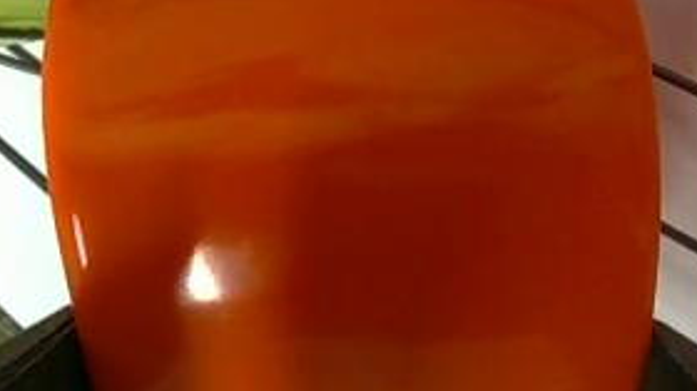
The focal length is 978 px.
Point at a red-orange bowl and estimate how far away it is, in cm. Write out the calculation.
Location: (352, 165)
Edges: (54, 197), (658, 160)
Size in pixels = √((658 − 54)² + (197 − 160)²) = 605 px
True size ≈ 7.4 cm
Distance = focal length × true size ÷ size in pixels = 978 × 7.4 ÷ 605 = 12.0 cm
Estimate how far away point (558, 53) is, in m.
0.117
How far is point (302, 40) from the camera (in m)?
0.116
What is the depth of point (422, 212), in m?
0.116
